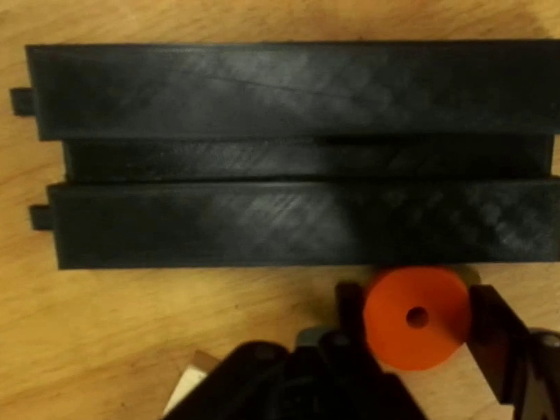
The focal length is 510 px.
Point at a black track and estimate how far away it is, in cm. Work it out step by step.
Position in the image: (309, 155)
Endpoints: (66, 161), (550, 155)
Span in the image = √((550 - 66)² + (161 - 155)²) = 484 px
True span ≈ 14.7 cm
Depth = focal length · true span / span in the image = 510 · 14.7 / 484 = 15.5 cm
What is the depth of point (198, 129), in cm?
14.1
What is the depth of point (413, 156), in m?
0.154
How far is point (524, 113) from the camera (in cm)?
14.1
